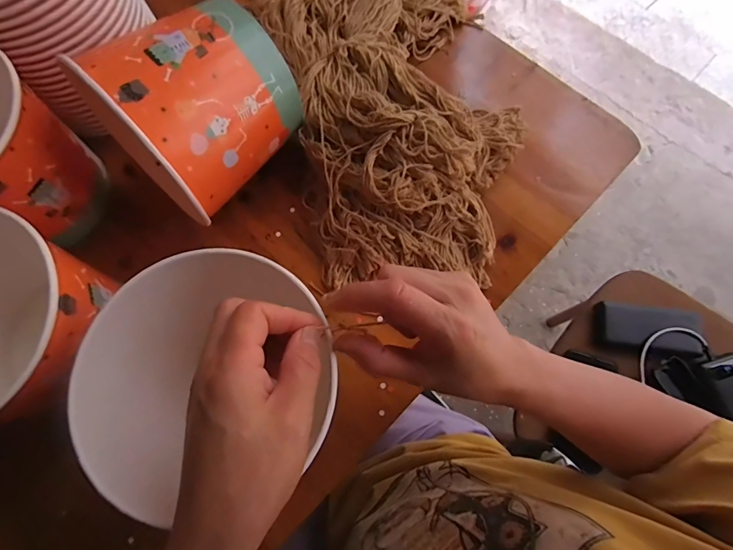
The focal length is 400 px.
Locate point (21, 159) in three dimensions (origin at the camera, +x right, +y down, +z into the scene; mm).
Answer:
(-277, -93, 320)

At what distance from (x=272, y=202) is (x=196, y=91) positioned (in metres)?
0.141

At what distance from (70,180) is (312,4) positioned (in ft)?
0.974

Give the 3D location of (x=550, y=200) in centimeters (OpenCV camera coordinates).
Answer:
(18.8, -7.6, 40.9)

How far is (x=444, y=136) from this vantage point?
0.359m

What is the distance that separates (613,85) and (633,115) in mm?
110

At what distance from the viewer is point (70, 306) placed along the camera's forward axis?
28.3 centimetres

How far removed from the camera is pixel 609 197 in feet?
3.646

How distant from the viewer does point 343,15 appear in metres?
0.401

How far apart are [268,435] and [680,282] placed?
1220 millimetres

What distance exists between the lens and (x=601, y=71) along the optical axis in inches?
47.69

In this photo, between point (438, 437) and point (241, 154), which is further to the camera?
point (438, 437)

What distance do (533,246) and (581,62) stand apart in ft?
3.790

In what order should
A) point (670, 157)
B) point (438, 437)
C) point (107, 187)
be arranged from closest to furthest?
point (107, 187) → point (438, 437) → point (670, 157)

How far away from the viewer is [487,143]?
0.391 metres

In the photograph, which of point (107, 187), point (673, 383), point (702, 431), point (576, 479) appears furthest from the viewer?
point (673, 383)

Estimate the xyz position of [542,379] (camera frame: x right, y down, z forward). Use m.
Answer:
(0.122, 0.072, 0.276)

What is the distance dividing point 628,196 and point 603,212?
0.079 metres

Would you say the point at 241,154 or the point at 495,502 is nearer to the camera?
the point at 495,502

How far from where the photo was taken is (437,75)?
1.525 ft

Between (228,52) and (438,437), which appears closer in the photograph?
(228,52)

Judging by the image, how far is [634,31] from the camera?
1.415 m

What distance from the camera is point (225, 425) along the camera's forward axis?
181mm
